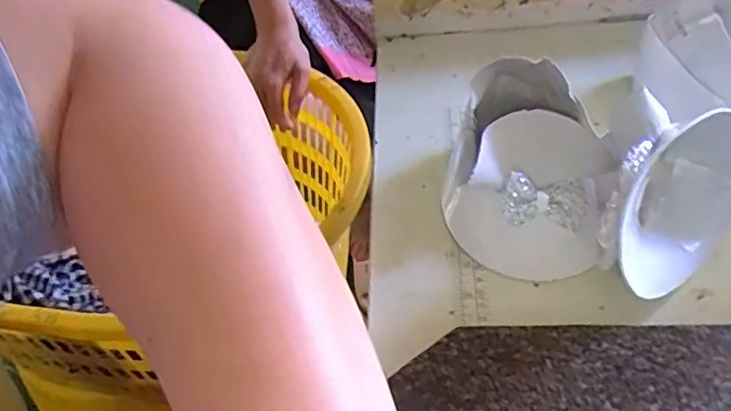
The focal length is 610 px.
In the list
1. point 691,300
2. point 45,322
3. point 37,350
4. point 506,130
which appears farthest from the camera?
point 37,350

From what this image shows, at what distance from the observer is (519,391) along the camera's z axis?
1.070ft

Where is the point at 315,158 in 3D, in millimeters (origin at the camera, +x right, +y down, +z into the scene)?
(-76, -72, 927)

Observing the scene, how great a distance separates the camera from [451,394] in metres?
0.328

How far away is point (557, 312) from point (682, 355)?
0.073m

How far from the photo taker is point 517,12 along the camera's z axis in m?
0.612

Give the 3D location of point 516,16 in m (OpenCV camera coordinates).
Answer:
(0.153, -0.191, 0.614)

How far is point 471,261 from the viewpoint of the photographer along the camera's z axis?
0.411m

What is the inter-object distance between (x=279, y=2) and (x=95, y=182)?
0.629m

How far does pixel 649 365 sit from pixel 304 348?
0.756 ft

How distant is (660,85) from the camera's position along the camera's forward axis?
0.487m

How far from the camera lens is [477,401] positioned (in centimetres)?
32.4

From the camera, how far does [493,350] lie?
344mm

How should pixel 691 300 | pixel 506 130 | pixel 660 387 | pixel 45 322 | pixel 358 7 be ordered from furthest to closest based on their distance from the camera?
pixel 358 7
pixel 45 322
pixel 506 130
pixel 691 300
pixel 660 387

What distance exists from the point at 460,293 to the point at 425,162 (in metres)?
0.127

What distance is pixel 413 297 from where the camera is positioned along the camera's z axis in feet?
1.285

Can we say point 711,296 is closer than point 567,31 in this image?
Yes

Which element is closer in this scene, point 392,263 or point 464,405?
point 464,405

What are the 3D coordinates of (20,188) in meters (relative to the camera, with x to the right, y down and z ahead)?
(-0.104, -0.005, 0.183)

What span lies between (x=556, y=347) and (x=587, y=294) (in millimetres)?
57

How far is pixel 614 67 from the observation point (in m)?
0.531

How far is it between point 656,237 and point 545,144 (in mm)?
94

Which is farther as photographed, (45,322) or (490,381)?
(45,322)
